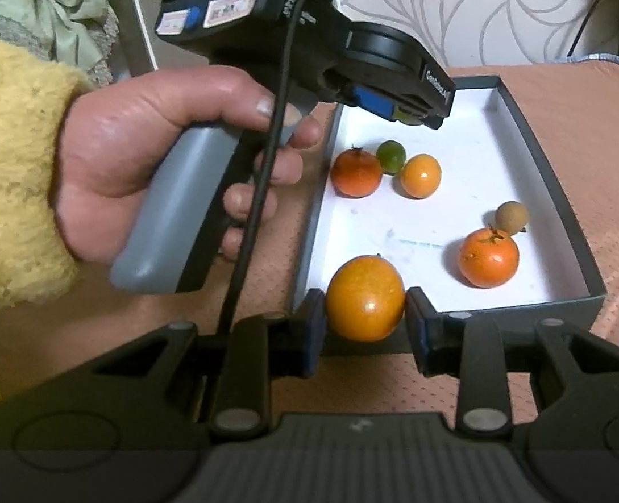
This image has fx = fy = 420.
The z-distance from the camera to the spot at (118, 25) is 23 inches.
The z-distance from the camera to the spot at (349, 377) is 9 inches.
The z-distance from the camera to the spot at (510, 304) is 9 inches.
